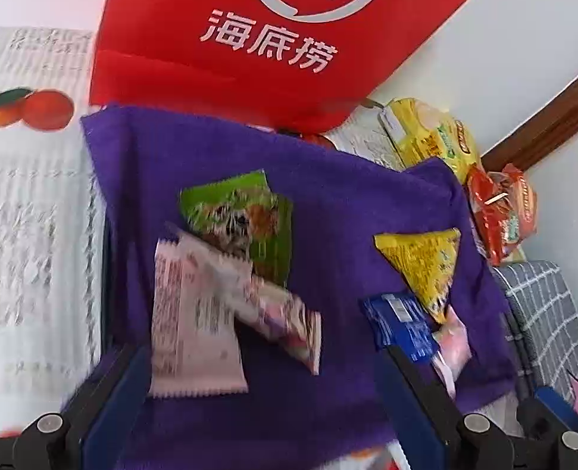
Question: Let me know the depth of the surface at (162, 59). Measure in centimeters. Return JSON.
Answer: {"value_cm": 21.8}

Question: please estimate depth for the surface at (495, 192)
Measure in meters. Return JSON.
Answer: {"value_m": 0.408}

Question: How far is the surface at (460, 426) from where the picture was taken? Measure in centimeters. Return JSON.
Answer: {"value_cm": 7.0}

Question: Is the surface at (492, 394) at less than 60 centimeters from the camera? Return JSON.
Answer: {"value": true}

